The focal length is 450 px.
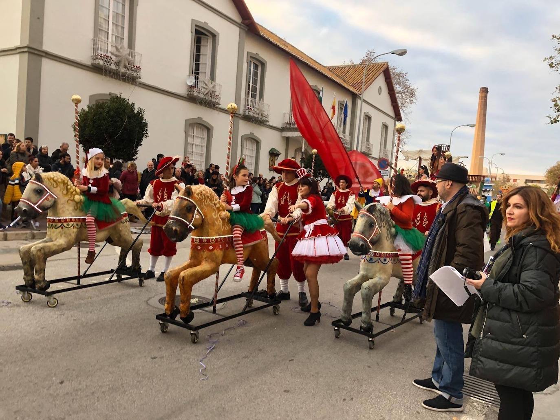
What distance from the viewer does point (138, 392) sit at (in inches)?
144

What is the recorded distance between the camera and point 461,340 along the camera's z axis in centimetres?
382

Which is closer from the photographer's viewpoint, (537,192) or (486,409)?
(537,192)

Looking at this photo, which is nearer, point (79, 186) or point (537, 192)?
point (537, 192)

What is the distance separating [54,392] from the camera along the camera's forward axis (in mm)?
3553

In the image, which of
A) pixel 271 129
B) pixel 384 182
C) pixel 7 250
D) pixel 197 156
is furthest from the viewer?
pixel 271 129

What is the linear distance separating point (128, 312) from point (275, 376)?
2444mm

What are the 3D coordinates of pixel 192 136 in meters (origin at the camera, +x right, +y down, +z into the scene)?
(-3.77, -3.17, 19.31)

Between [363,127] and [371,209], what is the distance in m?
29.9

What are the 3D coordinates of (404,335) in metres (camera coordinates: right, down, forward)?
(1.60, 1.60, 5.71)

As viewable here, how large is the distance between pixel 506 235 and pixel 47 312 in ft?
16.9

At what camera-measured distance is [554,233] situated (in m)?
2.79

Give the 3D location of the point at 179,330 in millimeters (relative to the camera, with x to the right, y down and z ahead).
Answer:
(-1178, 1416, 5254)

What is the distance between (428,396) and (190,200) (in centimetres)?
314

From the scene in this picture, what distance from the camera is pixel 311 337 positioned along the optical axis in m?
5.33

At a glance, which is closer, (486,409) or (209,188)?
(486,409)

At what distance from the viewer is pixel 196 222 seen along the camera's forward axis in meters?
5.10

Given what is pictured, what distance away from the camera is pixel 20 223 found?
1089 cm

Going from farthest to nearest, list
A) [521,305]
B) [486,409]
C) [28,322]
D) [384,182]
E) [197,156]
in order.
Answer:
[197,156], [384,182], [28,322], [486,409], [521,305]

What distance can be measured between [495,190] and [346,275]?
59.9 m

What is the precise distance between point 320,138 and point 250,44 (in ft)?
54.0

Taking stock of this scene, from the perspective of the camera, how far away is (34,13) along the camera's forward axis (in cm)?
1266

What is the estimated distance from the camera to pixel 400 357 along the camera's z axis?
4922 millimetres
